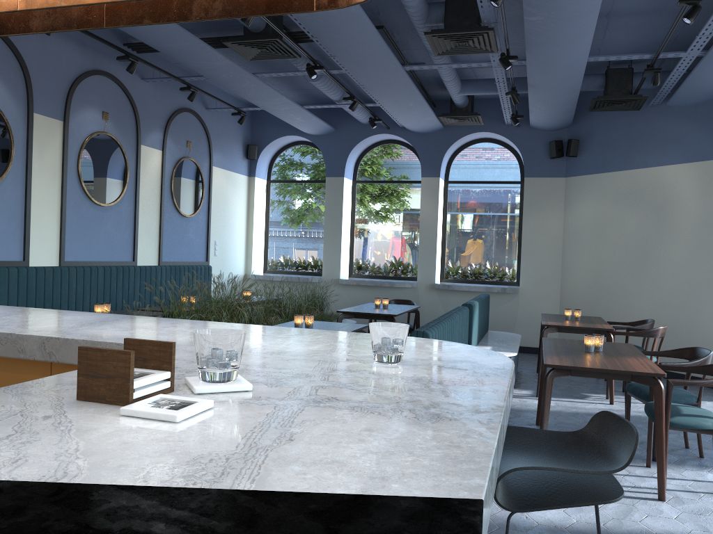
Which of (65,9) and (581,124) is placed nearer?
(65,9)

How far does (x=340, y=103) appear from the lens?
8.75m

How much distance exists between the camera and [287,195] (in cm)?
1105

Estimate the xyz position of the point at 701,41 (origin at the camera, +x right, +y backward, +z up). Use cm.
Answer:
(317, -568, 208)

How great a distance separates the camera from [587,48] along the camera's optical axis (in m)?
5.85

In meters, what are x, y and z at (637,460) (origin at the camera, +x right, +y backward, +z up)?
(2.01, -4.41, -1.39)

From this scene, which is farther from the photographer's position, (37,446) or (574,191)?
(574,191)

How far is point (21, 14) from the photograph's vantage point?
7.91 ft

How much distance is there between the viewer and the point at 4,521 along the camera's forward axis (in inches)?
31.8

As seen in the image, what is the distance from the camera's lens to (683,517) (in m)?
3.43

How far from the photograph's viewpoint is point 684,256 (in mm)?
7553

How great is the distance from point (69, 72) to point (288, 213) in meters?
4.96

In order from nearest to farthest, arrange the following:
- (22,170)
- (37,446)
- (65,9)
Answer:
(37,446), (65,9), (22,170)

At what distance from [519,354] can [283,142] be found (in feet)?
17.6

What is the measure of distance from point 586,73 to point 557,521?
6.48 meters

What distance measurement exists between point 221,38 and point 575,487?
6570 mm

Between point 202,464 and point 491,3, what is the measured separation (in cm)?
455

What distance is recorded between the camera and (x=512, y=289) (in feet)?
30.4

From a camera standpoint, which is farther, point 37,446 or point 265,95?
point 265,95

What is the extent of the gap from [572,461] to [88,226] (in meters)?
6.44

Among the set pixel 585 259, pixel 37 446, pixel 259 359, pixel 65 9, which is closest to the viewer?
pixel 37 446

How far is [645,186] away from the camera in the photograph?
317 inches

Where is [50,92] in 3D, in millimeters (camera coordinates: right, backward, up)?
(-3135, -6326, 1794)
